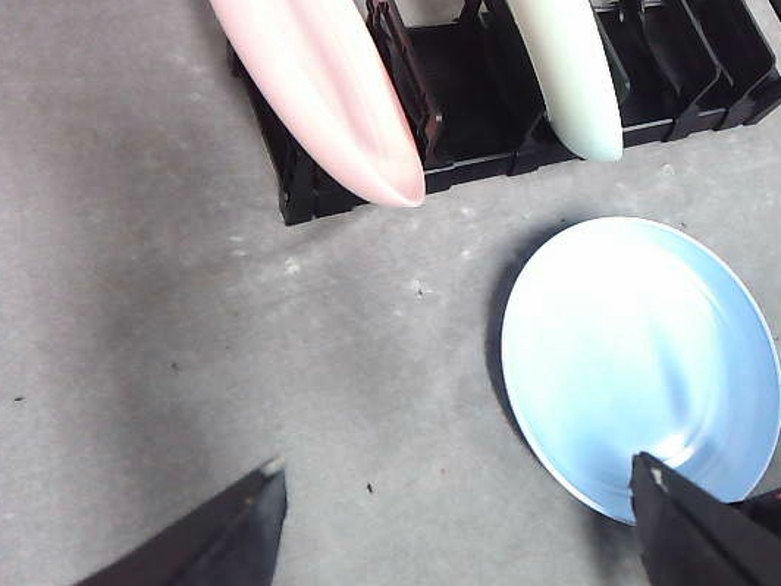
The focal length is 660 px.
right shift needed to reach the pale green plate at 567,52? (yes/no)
Yes.
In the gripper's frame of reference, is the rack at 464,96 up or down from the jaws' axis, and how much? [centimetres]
Up by 5 centimetres.
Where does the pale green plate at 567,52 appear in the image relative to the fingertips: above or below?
Above.
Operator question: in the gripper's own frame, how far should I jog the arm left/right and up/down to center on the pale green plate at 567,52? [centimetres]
Right by 5 centimetres, up by 8 centimetres.
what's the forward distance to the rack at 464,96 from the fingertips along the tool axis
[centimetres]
38 centimetres.
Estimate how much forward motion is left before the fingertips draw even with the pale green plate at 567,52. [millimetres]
249 millimetres.
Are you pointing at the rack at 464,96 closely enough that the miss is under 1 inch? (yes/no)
No.
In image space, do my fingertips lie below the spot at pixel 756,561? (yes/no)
No.
